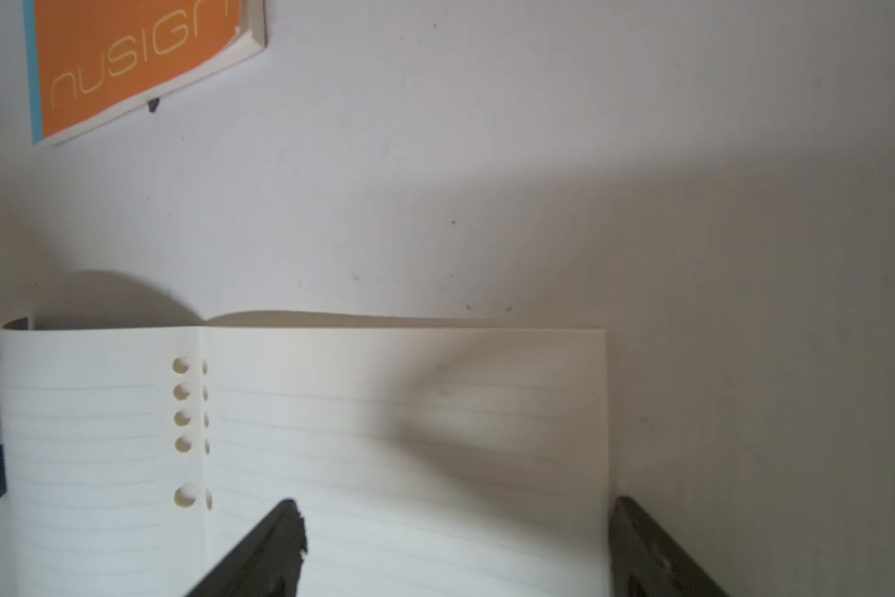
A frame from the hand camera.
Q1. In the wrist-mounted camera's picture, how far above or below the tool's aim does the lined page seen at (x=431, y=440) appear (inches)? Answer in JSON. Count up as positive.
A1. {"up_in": 0.1}

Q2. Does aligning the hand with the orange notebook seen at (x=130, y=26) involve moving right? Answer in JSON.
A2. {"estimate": false}

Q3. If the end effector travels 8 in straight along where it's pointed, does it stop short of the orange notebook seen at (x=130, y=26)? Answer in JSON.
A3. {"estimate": false}

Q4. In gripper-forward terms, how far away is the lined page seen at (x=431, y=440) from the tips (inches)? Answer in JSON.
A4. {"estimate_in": 1.0}

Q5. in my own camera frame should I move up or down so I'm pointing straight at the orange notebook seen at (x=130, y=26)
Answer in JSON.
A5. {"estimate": "up"}

